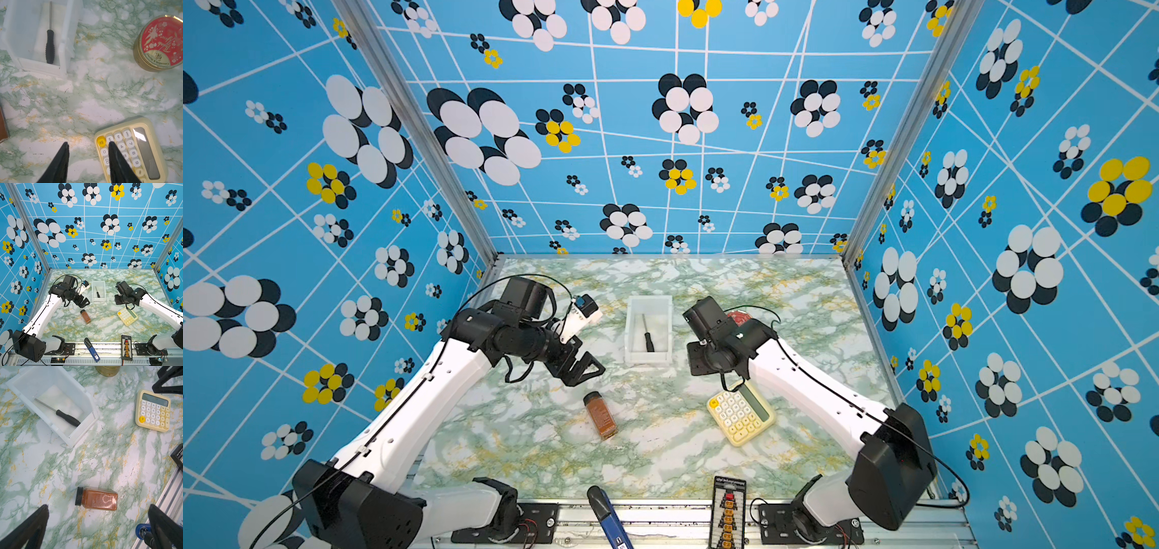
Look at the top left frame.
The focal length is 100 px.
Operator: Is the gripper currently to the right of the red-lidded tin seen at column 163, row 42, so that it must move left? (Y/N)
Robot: N
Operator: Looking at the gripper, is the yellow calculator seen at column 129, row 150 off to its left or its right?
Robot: Right, as far as I can tell.
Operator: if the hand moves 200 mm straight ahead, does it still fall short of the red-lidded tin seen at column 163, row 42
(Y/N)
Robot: N
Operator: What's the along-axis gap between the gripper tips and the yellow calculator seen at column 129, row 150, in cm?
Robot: 7.3 cm along the approach axis.
